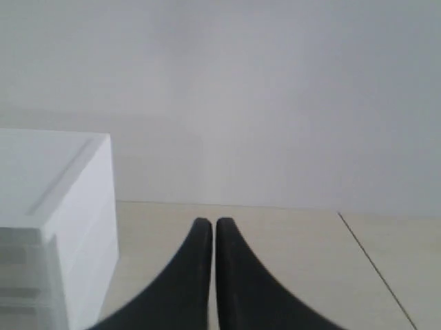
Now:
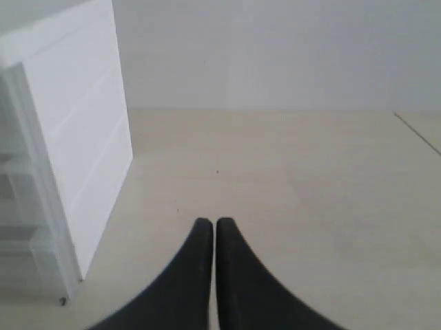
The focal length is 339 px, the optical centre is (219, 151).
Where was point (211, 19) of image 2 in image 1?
[188, 139]
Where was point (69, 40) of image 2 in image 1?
[81, 201]
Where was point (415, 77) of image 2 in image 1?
[350, 188]
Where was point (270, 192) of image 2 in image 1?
hidden
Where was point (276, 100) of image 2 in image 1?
[240, 200]
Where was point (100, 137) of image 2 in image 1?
[93, 256]
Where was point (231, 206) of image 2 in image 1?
hidden
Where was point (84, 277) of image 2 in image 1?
out of view
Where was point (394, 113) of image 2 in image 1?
[336, 215]
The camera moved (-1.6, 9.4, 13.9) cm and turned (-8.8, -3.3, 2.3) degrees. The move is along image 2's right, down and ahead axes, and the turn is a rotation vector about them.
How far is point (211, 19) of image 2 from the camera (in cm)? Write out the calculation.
Match in image 1: (188, 139)
Lens distortion: small
Corrected for the turn = (188, 139) rotated by (8.8, 3.3, -2.3) degrees = (206, 87)
Shift in y = 87 - 19 = 68 px
Pixels from centre = 87 - 151 = -64 px
Depth = (focal length × move down - pixels from centre × move ahead) / shift = (339 × 9.4 - (-64) × 13.9) / 68 = (3186.6 - (-889.6)) / 68 = 4076.2 / 68 = 59.9 cm
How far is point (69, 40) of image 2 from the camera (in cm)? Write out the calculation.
Match in image 1: (81, 201)
Lens distortion: small
Corrected for the turn = (81, 201) rotated by (8.8, 3.3, -2.3) degrees = (106, 153)
Shift in y = 153 - 40 = 113 px
Pixels from centre = 153 - 151 = 2 px
Depth = (focal length × move down - pixels from centre × move ahead) / shift = (339 × 9.4 - 2 × 13.9) / 113 = (3186.6 - 27.8) / 113 = 3158.8 / 113 = 28.0 cm
